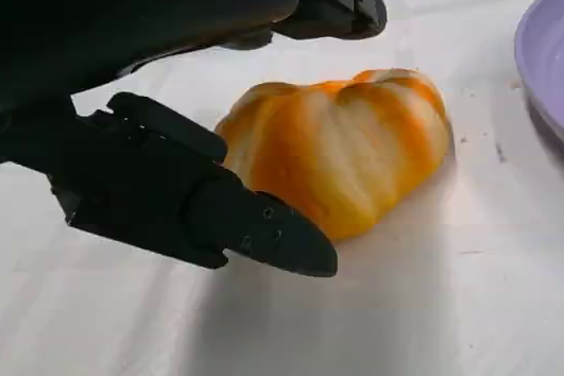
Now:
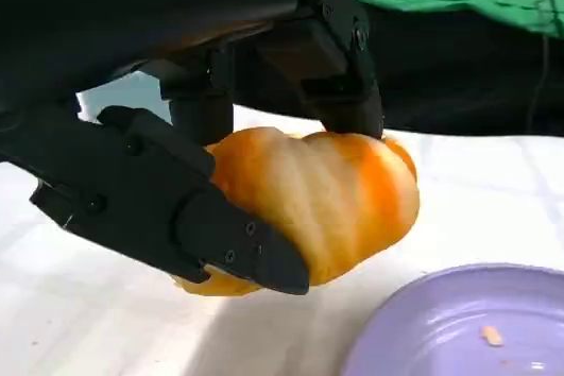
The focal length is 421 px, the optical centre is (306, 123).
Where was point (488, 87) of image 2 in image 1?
out of view
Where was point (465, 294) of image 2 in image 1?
out of view
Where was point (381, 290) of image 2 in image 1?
[508, 33]
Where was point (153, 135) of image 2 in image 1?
on the gripper
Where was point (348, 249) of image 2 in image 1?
moved
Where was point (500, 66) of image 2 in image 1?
out of view
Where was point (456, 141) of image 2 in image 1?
out of view
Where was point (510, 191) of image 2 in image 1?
out of view
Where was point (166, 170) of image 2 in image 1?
on the gripper
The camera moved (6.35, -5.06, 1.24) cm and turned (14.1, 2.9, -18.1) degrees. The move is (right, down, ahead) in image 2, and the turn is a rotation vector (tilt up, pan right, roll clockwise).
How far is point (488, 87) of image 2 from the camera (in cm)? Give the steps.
Match in image 1: out of view, so can't triangulate
Depth ≈ 58.1 cm
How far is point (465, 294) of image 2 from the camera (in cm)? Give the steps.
Match in image 1: out of view, so can't triangulate
Depth ≈ 20.8 cm
